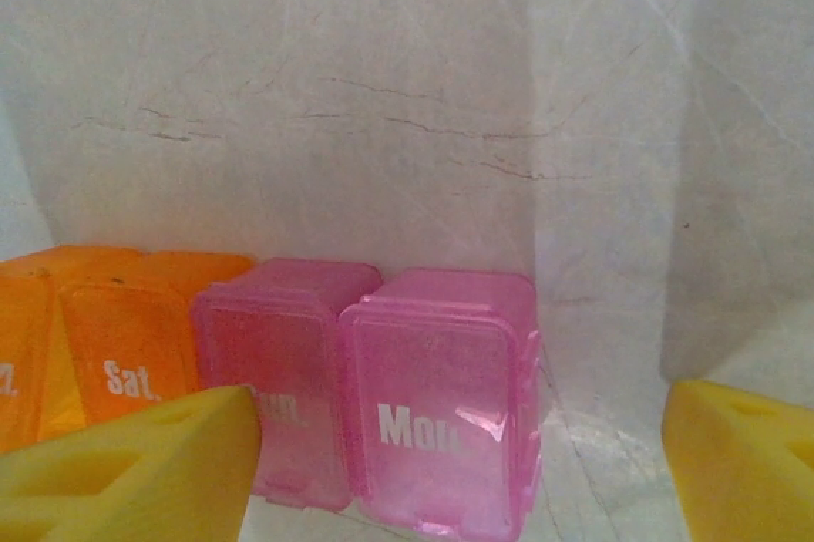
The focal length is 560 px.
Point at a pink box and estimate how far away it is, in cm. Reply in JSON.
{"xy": [266, 325], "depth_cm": 8.9}
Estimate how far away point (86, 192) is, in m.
0.127
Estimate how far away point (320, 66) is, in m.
0.102
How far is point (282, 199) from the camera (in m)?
0.111
